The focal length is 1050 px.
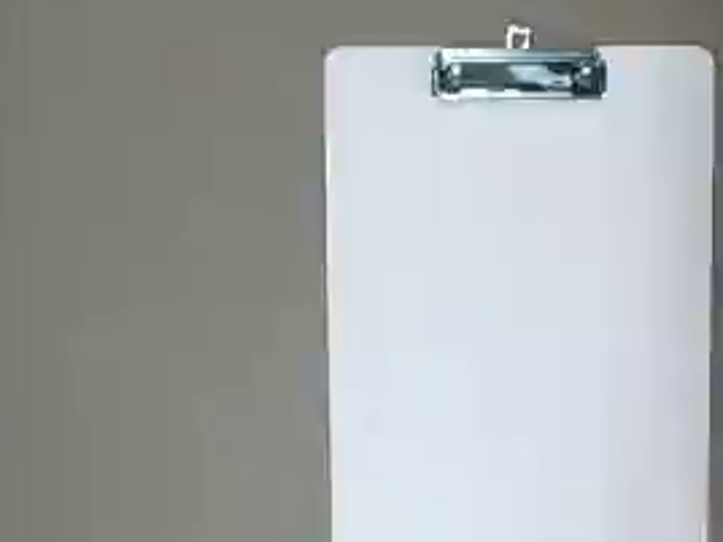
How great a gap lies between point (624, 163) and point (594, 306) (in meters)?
0.084

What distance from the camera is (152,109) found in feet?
2.136

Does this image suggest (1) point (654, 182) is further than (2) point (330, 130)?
No

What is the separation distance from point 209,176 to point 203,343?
9.8cm

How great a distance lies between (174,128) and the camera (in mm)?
648

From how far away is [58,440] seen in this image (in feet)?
2.167

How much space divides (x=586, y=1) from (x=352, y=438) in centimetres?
28.8

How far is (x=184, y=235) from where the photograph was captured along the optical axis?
2.121 feet

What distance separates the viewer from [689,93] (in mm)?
588

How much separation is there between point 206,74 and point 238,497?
0.249 m

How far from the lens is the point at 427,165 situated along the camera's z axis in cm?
61.9

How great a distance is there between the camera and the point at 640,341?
592 millimetres

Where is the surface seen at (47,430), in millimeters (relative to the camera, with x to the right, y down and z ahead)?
(-184, 96, 662)

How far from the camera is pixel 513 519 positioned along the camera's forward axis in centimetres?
60.6

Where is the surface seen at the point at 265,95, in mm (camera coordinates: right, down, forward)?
(-52, -100, 638)

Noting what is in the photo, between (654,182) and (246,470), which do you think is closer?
(654,182)

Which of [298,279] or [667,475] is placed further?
[298,279]

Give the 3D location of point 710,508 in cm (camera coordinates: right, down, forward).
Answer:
(20.3, 13.9, 58.2)

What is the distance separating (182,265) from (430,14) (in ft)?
0.674

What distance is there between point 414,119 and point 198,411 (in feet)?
0.701

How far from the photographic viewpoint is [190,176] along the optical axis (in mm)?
646
